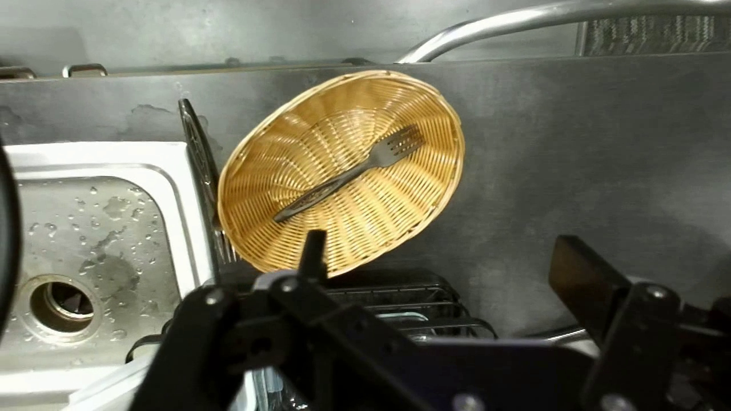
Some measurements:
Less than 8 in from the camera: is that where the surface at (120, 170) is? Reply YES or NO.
NO.
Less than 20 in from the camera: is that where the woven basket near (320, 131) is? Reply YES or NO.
YES.
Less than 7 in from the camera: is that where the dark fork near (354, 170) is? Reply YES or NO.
NO.
